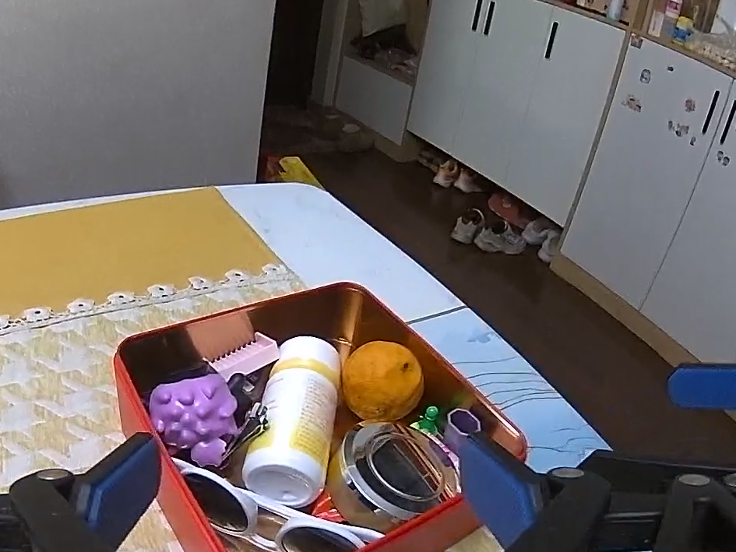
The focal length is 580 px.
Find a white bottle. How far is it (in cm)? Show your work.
Position in the image: (284, 463)
Edges: (266, 411), (333, 430)
Span in the image = √((333 - 266)² + (430 - 411)²) = 70 px
Actual span ≈ 3.9 cm
Depth = focal length × actual span / span in the image = 580 × 3.9 / 70 = 32.3 cm
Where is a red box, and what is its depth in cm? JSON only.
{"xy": [340, 312], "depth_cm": 42.8}
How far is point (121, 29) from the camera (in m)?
1.109
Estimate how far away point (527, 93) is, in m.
2.057
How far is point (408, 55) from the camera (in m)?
2.780
